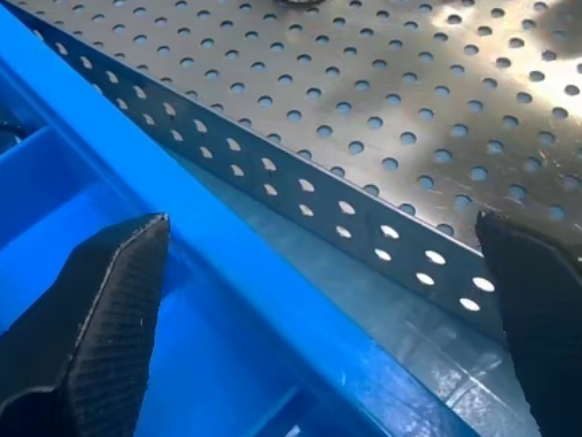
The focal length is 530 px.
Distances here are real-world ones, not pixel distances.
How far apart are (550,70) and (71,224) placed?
208 millimetres

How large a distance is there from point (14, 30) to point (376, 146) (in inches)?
5.44

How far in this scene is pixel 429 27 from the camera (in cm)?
24.8

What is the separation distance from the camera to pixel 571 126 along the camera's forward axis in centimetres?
21.2

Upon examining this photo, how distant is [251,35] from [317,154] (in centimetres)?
8.1

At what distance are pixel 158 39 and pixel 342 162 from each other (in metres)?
0.12

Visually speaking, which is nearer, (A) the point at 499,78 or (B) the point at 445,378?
(B) the point at 445,378

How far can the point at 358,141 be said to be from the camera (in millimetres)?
216

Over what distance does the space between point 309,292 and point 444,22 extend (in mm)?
188

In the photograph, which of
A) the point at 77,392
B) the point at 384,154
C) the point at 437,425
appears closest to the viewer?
the point at 77,392

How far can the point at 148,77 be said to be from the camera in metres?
0.18

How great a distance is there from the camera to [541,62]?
0.23 meters

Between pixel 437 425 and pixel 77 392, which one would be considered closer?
pixel 77 392

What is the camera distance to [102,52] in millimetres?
187

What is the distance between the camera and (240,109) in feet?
0.74

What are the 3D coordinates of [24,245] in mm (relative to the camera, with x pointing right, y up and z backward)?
(-92, -10, -177)

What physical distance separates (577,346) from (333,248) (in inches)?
4.75

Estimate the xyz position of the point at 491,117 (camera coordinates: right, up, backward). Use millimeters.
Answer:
(83, 42, -218)

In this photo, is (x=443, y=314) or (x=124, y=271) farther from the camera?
(x=443, y=314)

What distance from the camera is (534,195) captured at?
0.20 metres

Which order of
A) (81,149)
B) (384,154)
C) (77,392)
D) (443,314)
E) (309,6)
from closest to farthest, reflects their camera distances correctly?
(77,392) < (81,149) < (443,314) < (384,154) < (309,6)

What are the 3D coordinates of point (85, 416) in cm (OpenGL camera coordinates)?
(-2.5, -2.4, -6.4)

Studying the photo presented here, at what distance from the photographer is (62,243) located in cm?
17.9
